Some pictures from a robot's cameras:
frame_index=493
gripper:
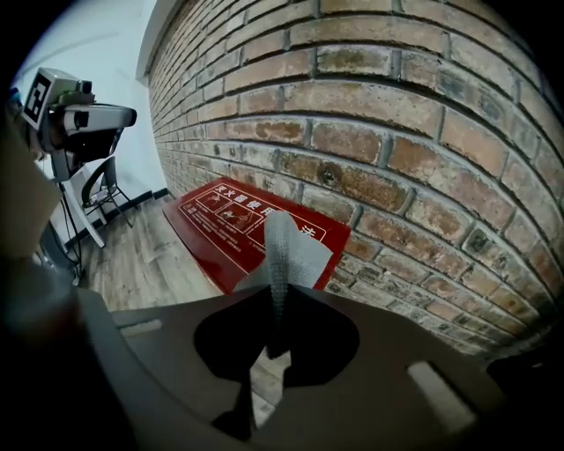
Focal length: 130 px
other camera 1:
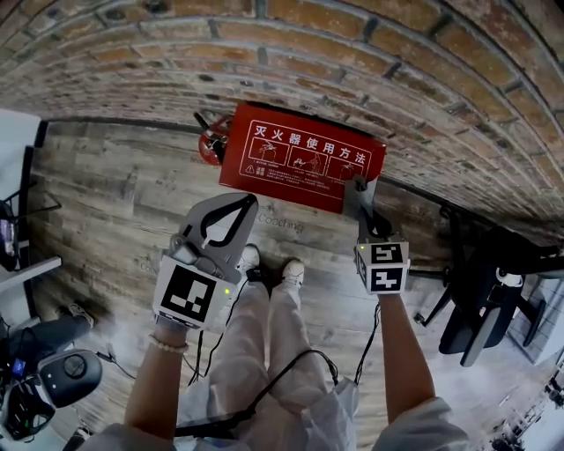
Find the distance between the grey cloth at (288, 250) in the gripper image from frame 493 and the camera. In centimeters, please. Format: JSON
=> {"answer_cm": 10.2}
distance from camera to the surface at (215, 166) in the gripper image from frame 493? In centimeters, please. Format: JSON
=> {"answer_cm": 41.5}
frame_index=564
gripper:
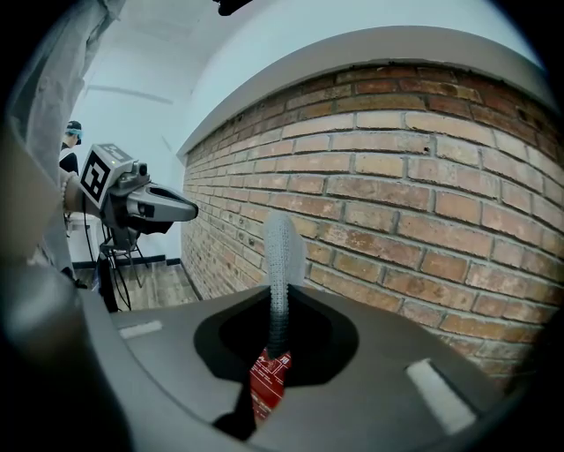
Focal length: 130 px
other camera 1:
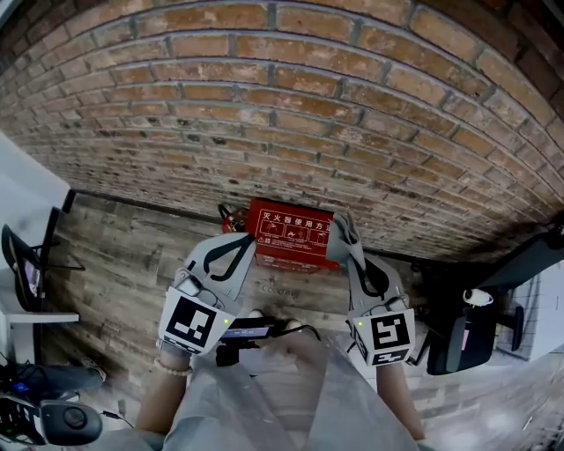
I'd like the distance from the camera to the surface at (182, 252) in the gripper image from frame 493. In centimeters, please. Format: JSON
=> {"answer_cm": 77.0}
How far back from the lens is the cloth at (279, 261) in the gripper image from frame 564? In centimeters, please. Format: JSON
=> {"answer_cm": 9.9}
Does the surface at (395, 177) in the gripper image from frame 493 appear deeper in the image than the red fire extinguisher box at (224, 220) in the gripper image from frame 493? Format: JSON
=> {"answer": false}
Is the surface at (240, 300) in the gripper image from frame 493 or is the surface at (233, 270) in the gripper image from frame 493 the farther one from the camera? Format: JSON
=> {"answer": "surface at (233, 270) in the gripper image from frame 493"}
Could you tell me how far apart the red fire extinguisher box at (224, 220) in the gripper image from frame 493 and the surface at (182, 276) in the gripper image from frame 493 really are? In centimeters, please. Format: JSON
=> {"answer_cm": 72.7}
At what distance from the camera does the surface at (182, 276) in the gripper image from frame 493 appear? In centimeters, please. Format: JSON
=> {"answer_cm": 63.9}
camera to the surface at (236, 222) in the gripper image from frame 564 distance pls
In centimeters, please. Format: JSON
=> {"answer_cm": 58.5}
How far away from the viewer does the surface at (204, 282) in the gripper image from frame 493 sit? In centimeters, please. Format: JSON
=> {"answer_cm": 64.2}
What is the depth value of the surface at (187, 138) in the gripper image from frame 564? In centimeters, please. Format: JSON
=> {"answer_cm": 85.8}
